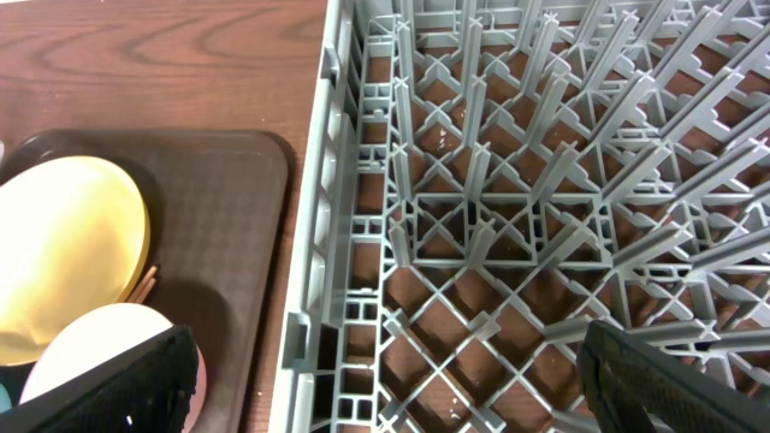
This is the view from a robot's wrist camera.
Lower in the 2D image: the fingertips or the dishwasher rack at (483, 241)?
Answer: the fingertips
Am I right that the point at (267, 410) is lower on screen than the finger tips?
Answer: yes
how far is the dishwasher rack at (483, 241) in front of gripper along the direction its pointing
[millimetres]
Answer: 144
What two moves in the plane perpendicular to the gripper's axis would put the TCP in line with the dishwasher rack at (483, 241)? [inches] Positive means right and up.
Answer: [+2.5, -1.8]
